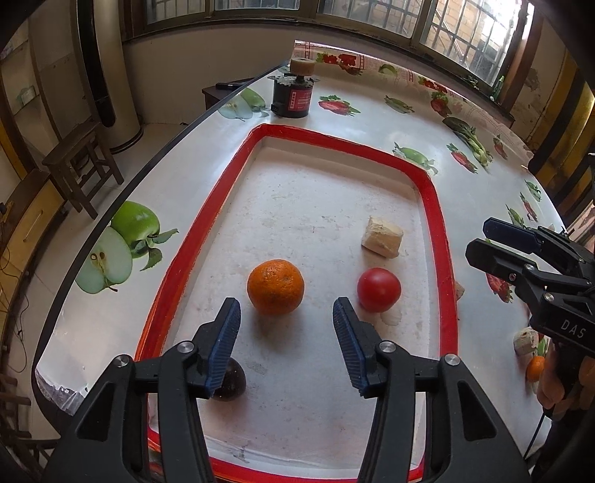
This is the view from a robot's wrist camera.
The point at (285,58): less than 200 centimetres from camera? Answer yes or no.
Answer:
yes
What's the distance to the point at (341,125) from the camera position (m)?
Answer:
0.305 metres
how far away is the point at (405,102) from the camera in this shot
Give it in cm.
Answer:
43.0 centimetres
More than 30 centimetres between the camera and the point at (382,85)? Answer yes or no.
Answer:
yes
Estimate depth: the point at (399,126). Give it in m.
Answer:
0.339 metres
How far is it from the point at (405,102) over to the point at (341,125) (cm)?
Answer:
29.9 centimetres
